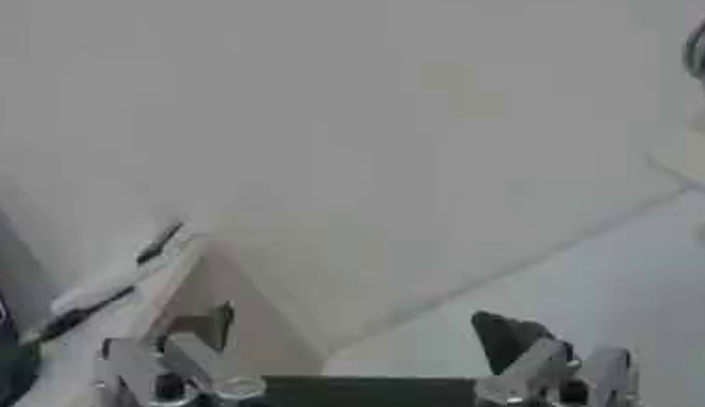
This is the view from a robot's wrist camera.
**Question:** From the camera's point of view, which is nearer: point column 511, row 267 or point column 644, row 19? Answer in JSON.
**Answer:** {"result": "point column 644, row 19"}

**Question:** From the camera's point of view, which is nearer: point column 478, row 114 or point column 258, row 275? Answer in JSON.
**Answer:** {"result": "point column 478, row 114"}

**Question:** If I'm looking through this camera, how far away is point column 262, row 297? Use inches. Answer in JSON.
**Answer:** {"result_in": 30.5}

**Question:** From this vantage point, how far off is point column 241, row 107? Use inches. Answer in JSON.
**Answer:** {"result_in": 27.3}

**Question:** Point column 258, row 275 from point column 262, row 297, distance? Use inches. Answer in JSON.
**Answer:** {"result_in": 1.2}

